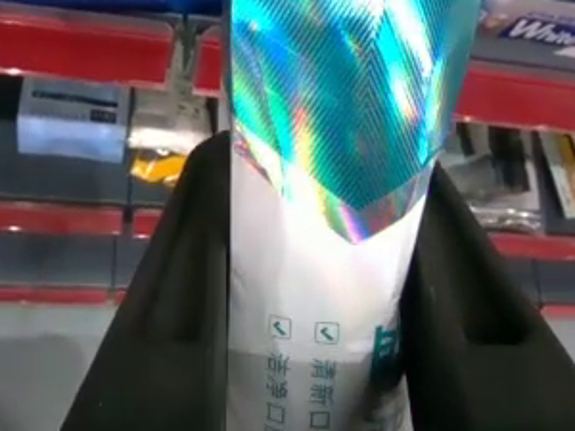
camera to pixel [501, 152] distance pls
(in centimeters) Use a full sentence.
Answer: Pixel [501, 152] lies at roughly 84.1 centimeters from the camera.
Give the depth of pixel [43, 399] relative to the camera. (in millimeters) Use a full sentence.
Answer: The distance between the lens and pixel [43, 399] is 1114 millimeters.
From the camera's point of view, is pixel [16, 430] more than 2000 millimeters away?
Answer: No.
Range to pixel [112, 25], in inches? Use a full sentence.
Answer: The distance between the lens and pixel [112, 25] is 12.8 inches.
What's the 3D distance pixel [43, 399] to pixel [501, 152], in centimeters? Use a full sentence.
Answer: The distance separating pixel [43, 399] and pixel [501, 152] is roughly 87.3 centimeters.
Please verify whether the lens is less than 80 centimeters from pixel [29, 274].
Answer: No.
